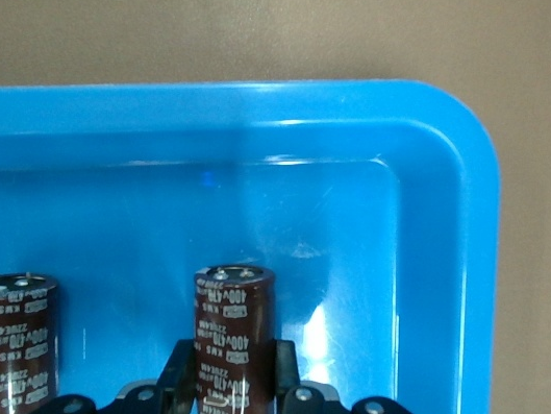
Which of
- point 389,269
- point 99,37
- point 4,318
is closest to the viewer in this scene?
point 4,318

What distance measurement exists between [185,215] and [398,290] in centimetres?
9.4

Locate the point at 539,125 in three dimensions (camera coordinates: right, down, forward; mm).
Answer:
(111, -34, 176)

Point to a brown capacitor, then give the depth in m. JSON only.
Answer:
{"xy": [232, 355], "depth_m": 0.134}

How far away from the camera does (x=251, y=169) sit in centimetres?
16.0

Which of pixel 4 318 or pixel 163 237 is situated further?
pixel 163 237

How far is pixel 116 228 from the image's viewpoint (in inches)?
6.11

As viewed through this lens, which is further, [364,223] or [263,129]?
[364,223]

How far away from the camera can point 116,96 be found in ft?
0.400

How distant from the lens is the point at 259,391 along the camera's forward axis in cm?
13.7

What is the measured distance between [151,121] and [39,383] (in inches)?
3.94

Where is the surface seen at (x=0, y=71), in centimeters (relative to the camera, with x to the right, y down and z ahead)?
(-10.2, -5.0, 14.7)

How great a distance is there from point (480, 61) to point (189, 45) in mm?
118

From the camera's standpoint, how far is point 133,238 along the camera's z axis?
156 millimetres

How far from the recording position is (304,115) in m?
0.130

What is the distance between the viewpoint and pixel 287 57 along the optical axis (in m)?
0.160

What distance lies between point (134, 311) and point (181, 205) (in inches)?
1.85

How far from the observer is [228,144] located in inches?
5.62
